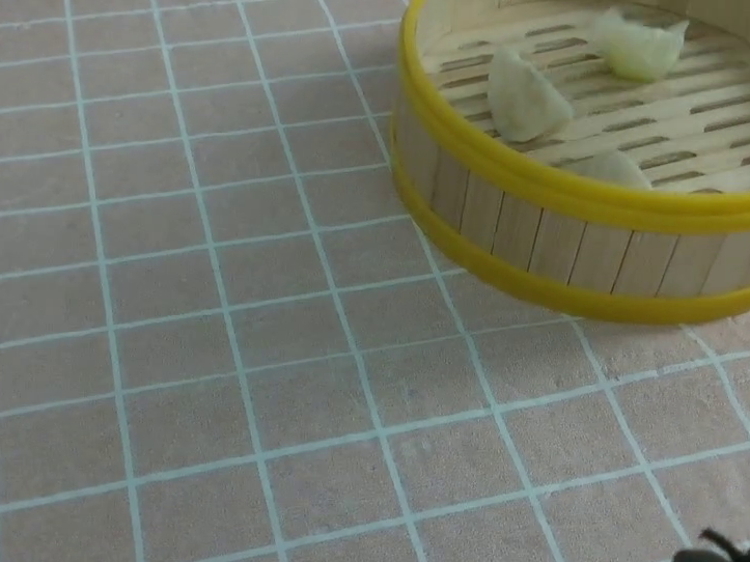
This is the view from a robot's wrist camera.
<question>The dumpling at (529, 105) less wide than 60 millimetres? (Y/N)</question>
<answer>Y</answer>
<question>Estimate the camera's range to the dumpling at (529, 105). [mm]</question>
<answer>424 millimetres</answer>
